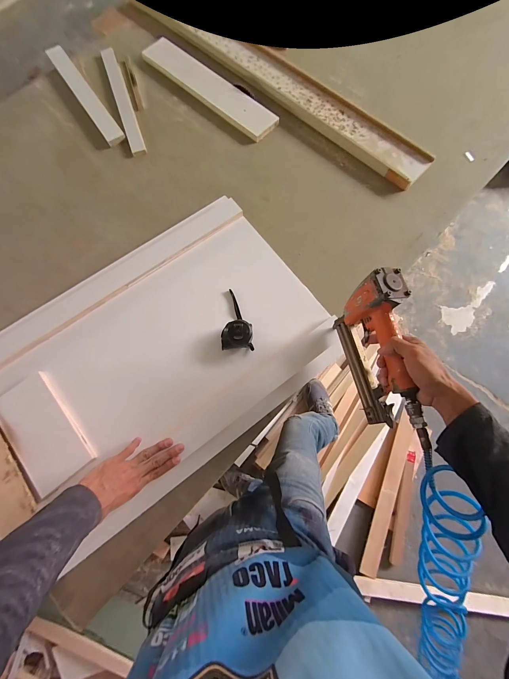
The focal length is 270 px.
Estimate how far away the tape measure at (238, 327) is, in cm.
59.2
